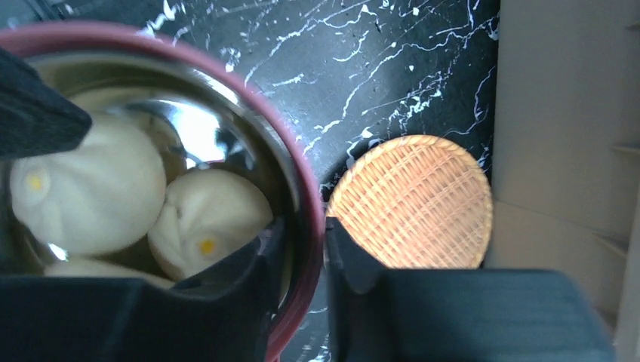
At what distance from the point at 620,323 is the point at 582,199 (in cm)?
8.4

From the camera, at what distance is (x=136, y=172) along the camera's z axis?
0.406ft

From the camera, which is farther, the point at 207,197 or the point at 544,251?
the point at 544,251

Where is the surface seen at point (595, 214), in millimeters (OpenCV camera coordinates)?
(197, 22, 231)

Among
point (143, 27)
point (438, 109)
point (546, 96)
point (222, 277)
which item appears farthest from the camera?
point (438, 109)

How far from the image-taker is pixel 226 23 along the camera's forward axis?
0.833 feet

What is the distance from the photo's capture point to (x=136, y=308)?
0.04 metres

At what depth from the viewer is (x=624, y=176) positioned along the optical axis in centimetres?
21.1

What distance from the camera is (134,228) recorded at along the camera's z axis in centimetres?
12.7

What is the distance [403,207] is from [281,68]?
0.17m

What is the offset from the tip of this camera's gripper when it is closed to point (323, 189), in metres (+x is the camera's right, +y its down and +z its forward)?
(0.010, -0.013, 0.151)

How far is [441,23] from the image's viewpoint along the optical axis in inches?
11.82

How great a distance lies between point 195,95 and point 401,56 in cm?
21.7

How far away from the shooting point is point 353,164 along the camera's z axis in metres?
0.28

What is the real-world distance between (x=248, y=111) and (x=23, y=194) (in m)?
0.09

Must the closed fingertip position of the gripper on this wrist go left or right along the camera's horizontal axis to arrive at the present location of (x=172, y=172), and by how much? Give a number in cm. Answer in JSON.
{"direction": "left", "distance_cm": 5.8}

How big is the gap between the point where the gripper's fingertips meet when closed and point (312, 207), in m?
0.01

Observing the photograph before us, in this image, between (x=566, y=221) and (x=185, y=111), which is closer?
(x=185, y=111)

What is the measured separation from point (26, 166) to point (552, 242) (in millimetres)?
335

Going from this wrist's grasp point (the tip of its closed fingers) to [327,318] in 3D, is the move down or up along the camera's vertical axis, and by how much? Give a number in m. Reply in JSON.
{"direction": "down", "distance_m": 0.117}

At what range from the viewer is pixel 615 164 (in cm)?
21.5

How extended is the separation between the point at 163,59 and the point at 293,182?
7.0cm

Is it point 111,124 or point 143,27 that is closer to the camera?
point 111,124

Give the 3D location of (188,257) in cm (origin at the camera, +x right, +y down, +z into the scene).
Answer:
(-5.6, 3.1, 13.7)

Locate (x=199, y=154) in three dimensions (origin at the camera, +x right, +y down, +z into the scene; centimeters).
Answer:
(-5.5, -1.4, 14.9)

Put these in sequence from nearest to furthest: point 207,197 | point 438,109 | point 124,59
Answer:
point 124,59 → point 207,197 → point 438,109

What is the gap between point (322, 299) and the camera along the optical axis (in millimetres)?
321
